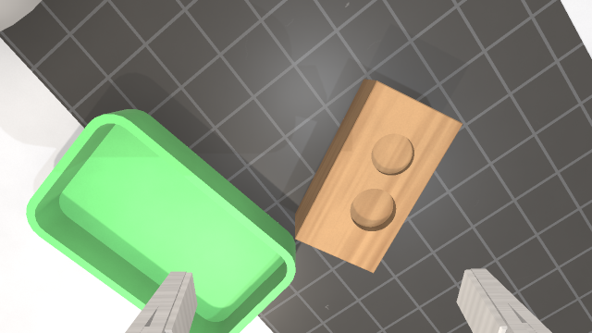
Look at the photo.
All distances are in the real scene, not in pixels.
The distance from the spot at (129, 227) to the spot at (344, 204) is 145 mm.
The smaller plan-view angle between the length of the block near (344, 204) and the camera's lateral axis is 65 deg.
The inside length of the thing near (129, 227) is 140 mm.
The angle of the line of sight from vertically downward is 15 deg.
